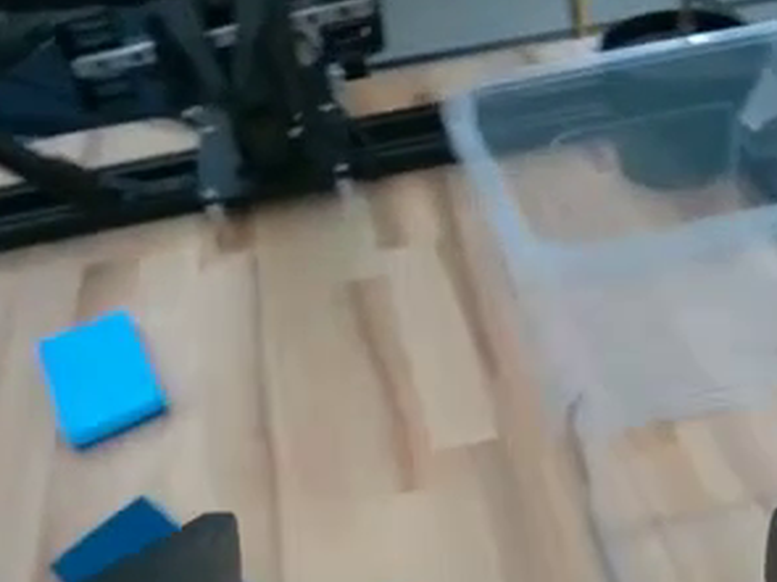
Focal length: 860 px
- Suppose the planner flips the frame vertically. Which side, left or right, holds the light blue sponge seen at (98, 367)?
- left
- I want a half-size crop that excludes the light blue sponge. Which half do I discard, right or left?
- left
